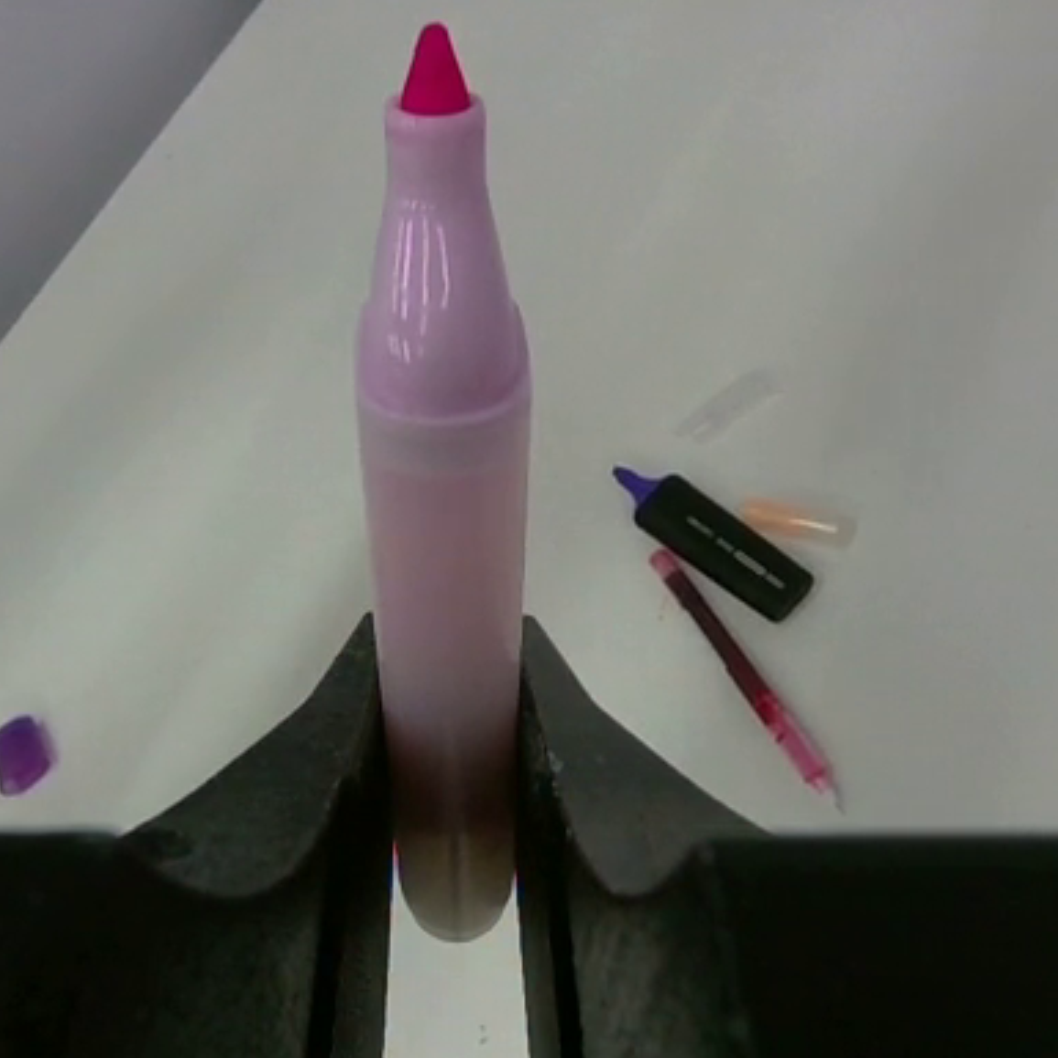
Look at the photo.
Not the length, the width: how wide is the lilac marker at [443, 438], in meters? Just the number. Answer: 0.014
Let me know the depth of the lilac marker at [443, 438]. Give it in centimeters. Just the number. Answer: 8.5
